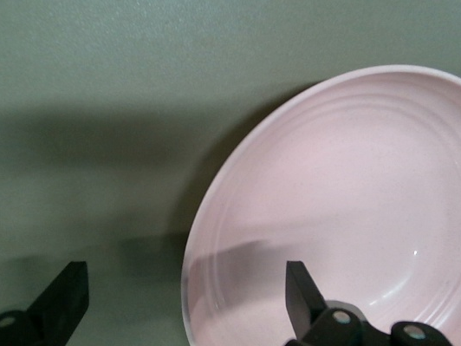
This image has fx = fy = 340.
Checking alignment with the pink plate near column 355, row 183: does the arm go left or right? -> right
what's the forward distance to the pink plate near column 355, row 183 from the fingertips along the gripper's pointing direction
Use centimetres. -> roughly 2.0 centimetres
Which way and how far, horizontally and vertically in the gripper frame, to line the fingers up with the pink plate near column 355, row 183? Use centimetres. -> right by 9.0 centimetres / up by 3.8 centimetres
